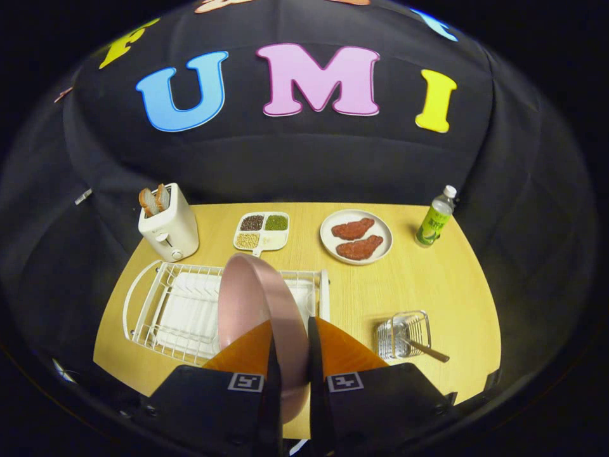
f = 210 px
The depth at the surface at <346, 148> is 62.4 centimetres.
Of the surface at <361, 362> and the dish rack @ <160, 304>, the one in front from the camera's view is the surface at <361, 362>.
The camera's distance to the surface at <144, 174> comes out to 61.7 centimetres.
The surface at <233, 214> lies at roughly 67.0 centimetres from the camera.
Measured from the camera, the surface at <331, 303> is 42.7 centimetres away.
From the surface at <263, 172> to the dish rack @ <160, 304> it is 56.3 centimetres.
